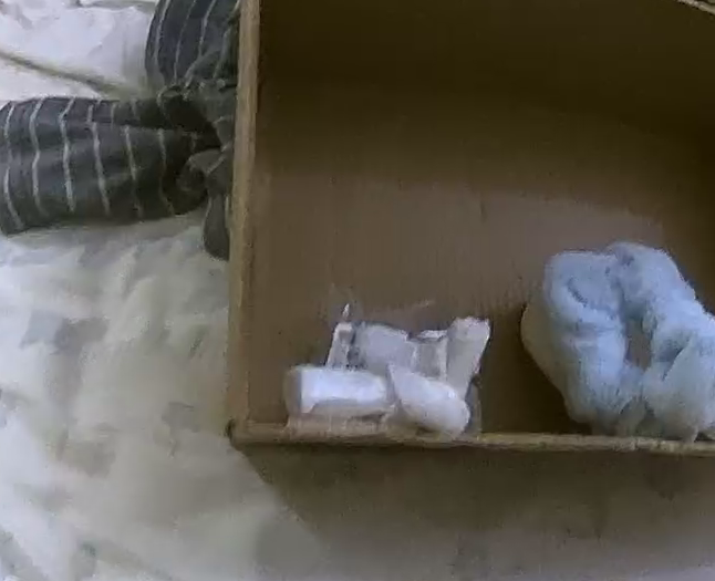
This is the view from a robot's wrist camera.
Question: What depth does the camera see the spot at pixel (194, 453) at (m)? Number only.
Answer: 0.254

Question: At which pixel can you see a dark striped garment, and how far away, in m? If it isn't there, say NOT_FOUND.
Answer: (111, 156), 0.325 metres

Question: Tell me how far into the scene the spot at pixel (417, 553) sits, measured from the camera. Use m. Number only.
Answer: 0.246

